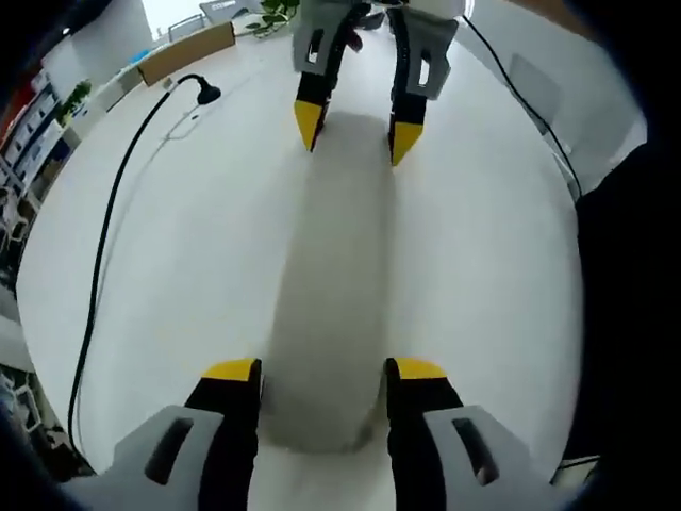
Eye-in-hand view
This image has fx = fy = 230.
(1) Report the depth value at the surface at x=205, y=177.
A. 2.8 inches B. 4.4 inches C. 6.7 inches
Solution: C
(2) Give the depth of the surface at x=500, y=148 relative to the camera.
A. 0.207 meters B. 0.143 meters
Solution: A
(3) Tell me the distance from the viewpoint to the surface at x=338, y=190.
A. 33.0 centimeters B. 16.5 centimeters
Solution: B
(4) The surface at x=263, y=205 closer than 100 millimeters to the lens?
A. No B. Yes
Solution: A
